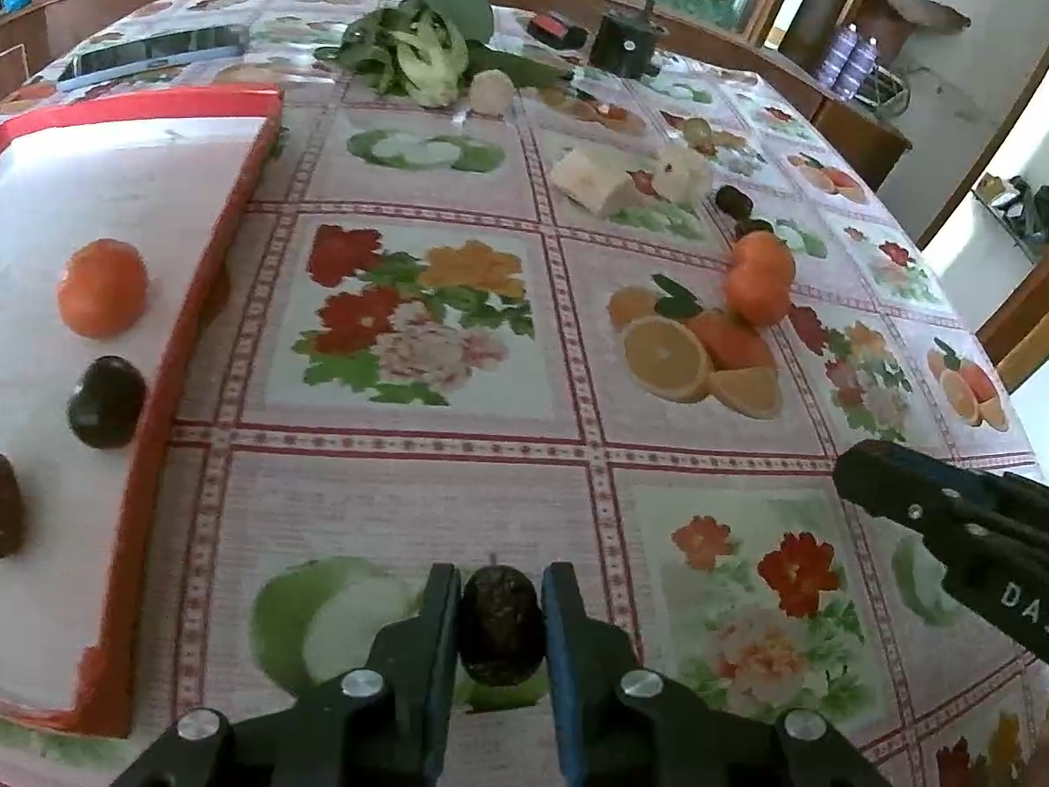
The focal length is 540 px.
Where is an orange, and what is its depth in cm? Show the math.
Position in the image: (665, 359)
Edge pixels: (630, 323), (702, 394)
Size in pixels = sqrt((702 - 630)^2 + (394 - 323)^2) = 101 px
Actual size ≈ 4.3 cm
Depth = focal length * actual size / size in pixels = 540 * 4.3 / 101 = 23.0 cm
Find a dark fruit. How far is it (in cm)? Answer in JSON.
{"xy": [499, 613], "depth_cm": 11.0}
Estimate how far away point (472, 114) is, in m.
0.301
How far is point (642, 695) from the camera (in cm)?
7.5
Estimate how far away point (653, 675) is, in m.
0.079
